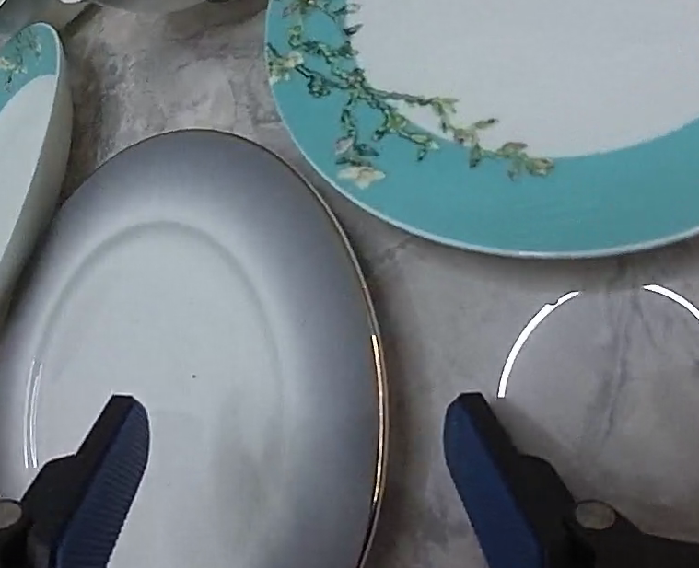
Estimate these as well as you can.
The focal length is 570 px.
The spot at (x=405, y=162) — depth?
The camera is 14.1 centimetres from the spot at (x=405, y=162).

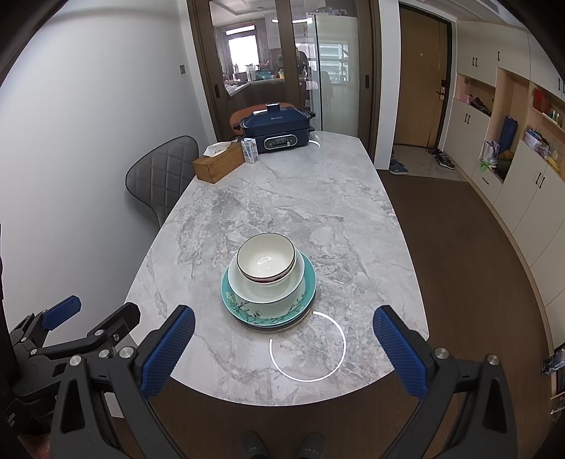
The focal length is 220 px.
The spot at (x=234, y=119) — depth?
The camera is 122.9 centimetres from the spot at (x=234, y=119).

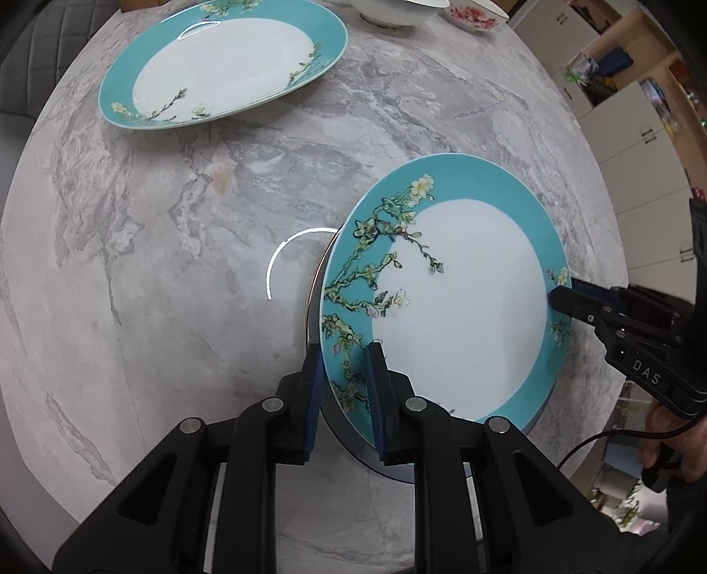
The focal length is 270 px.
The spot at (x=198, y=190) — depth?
The camera is 14.5 centimetres from the spot at (x=198, y=190).

